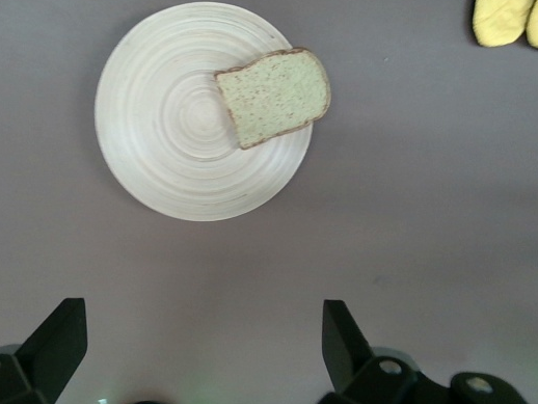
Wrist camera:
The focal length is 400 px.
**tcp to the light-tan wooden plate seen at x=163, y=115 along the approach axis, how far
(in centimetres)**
About 42.4 centimetres

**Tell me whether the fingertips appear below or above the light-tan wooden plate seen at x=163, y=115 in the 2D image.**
Below

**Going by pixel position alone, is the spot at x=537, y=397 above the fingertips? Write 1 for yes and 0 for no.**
0

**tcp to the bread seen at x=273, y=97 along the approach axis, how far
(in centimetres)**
About 41.0 centimetres

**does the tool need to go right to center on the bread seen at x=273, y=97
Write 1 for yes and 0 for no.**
1

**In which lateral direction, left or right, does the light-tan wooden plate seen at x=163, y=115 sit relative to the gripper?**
Left

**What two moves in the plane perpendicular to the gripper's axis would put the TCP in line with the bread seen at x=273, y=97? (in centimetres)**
7.1 centimetres right, 13.1 centimetres up

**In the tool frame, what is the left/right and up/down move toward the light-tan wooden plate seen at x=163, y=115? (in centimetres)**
8.5 centimetres left, 10.6 centimetres up

